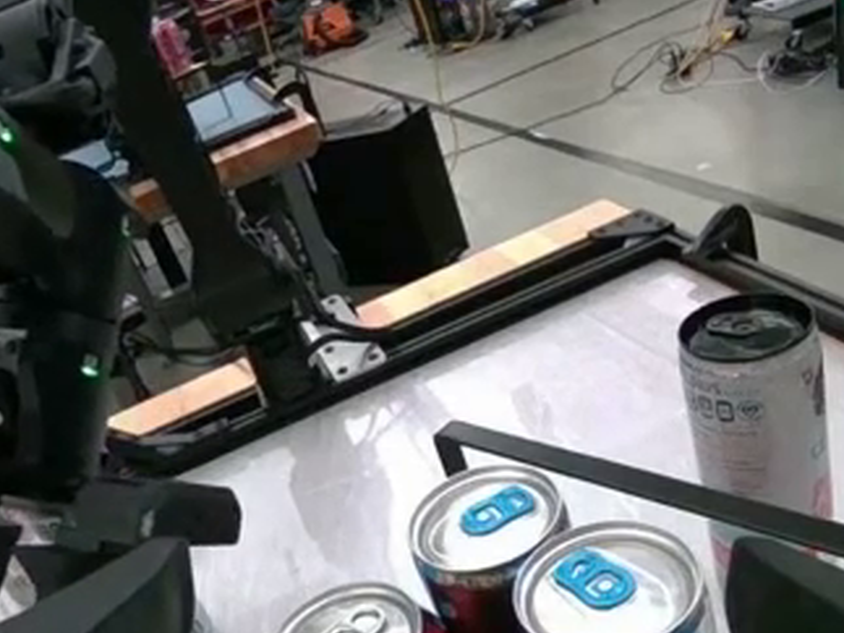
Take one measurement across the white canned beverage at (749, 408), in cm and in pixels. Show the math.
True size ~ 5.4 cm
Edges: (689, 413), (824, 403)
Size in pixels = sqrt((824 - 689)**2 + (413 - 403)**2) = 135 px
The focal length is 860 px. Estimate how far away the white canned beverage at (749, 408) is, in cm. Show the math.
Distance from the camera = focal length * true size / size in pixels = 860 * 5.4 / 135 = 34.4 cm
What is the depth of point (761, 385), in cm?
34.3
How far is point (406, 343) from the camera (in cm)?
78.3
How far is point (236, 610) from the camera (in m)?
0.573
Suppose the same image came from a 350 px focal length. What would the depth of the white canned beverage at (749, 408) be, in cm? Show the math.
Distance from the camera = focal length * true size / size in pixels = 350 * 5.4 / 135 = 14.0 cm
